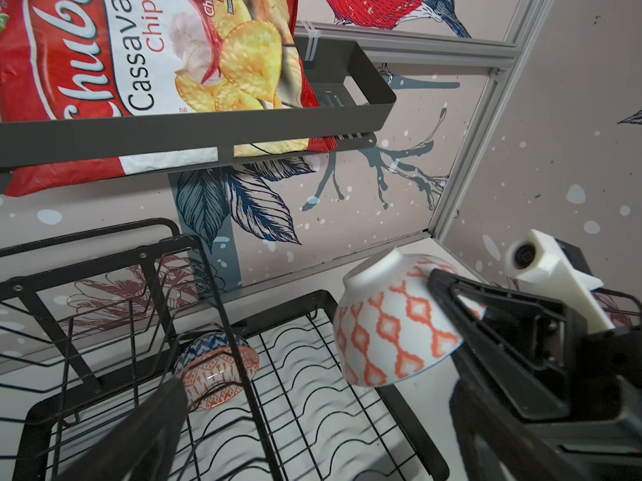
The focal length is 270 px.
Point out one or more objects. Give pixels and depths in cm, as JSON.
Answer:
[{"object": "dish rack", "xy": [420, 437], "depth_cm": 35.1}]

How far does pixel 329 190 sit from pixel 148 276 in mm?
371

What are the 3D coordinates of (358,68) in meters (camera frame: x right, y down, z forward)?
(0.050, -0.216, 0.360)

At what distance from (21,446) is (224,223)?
34.5cm

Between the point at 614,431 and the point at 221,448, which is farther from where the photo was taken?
the point at 221,448

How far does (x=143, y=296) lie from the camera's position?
0.490m

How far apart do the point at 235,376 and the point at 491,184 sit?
66.7cm

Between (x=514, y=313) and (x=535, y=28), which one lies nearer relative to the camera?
(x=514, y=313)

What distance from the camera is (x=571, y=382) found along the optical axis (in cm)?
13.5

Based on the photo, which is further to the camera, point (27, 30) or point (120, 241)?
point (120, 241)

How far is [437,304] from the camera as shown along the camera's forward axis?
16.3 centimetres

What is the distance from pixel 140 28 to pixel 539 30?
0.660 meters

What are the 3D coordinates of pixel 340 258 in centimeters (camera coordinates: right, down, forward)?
(4.8, 4.1, 67.6)

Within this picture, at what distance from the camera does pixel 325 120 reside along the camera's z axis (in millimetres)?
281

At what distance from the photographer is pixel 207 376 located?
38.6cm

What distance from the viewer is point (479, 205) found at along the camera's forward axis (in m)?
0.690

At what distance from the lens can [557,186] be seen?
0.536 metres

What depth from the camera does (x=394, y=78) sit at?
19.09 inches
